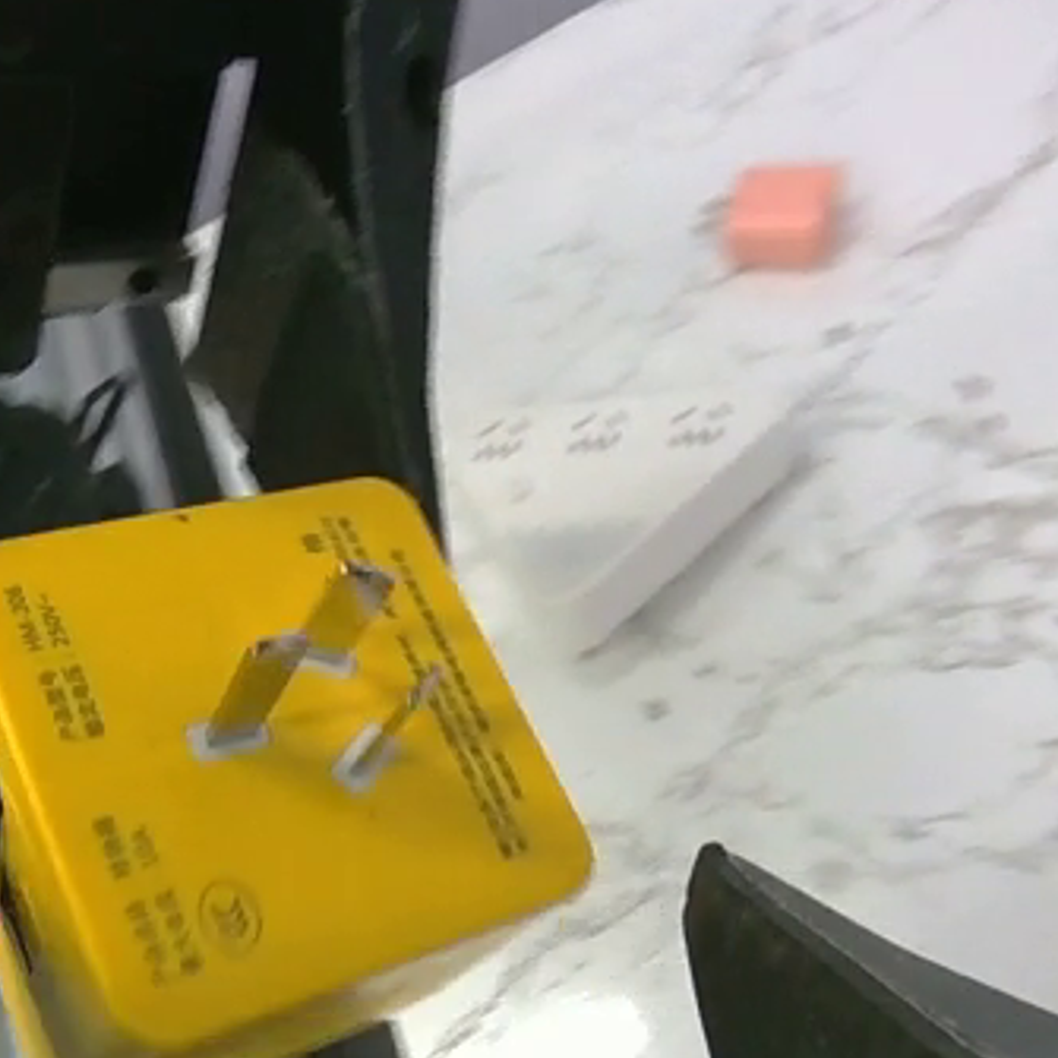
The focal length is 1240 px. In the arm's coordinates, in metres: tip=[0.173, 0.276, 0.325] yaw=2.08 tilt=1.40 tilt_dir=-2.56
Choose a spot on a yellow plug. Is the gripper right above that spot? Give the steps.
Yellow plug: pixel (282, 791)
Spot straight below the gripper: (335, 885)
Error right in the picture ≈ 0.002 m
Error up in the picture ≈ 0.003 m
Picture right, in the arm's axes = (cos(yaw), sin(yaw)) = (cos(2.08), sin(2.08)) = (-0.487, 0.873)
Picture up, in the arm's axes = (-sin(yaw), cos(yaw)) = (-0.873, -0.487)
Move = error right × picture right + error up × picture up = 0.002 × (-0.487, 0.873) + 0.003 × (-0.873, -0.487) = (-0.004, 0.000) m
Target = tip + move = (0.173, 0.276) + (-0.004, 0.000) = (0.169, 0.276) m
Length of the move = √((-0.004)² + 0.000²) = 0.004 m
Lined up (within 0.02 m)? 0.004 < 0.02, so yes
